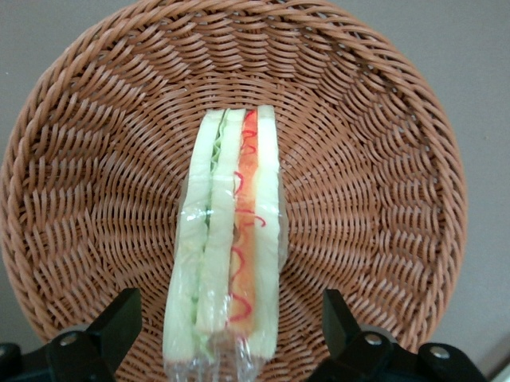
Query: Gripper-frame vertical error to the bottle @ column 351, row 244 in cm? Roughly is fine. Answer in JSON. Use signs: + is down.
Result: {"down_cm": null}
